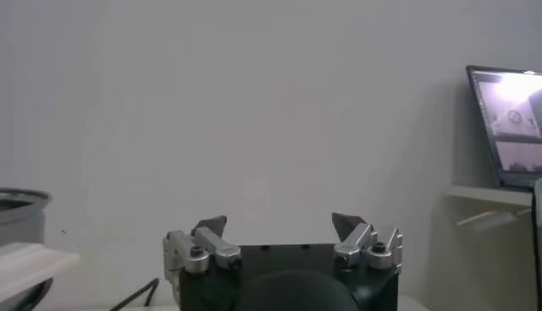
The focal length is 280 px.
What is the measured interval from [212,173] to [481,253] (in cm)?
62.1

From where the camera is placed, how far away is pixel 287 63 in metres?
0.561

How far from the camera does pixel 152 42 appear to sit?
508 mm

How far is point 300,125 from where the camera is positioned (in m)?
0.566

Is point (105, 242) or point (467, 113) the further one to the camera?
point (467, 113)

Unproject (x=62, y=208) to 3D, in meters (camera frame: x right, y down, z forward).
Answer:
(-0.367, 0.083, 0.480)

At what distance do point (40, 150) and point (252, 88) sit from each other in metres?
0.388

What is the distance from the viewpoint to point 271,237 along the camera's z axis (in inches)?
21.75

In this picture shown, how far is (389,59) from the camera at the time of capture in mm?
609

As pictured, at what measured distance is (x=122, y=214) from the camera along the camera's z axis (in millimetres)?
500

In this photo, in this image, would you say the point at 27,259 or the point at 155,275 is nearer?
the point at 27,259

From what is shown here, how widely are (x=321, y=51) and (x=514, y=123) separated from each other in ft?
1.432

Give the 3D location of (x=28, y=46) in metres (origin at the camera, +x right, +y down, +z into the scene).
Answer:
(-0.415, -0.194, 0.469)

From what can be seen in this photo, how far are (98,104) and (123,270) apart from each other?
0.991ft

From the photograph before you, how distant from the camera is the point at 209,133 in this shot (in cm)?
53.0

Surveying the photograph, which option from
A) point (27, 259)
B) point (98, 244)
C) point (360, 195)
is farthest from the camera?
point (360, 195)

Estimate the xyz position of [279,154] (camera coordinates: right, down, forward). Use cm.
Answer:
(1.4, -1.2, 55.7)

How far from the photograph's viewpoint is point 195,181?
525 millimetres

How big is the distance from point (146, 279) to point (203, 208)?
6.44 inches

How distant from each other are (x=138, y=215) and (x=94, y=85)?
0.803 ft

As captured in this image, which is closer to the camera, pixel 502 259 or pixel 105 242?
pixel 105 242

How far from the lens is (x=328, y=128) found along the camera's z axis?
57.8cm

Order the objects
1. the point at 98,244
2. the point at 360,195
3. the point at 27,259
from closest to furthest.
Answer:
the point at 27,259
the point at 98,244
the point at 360,195
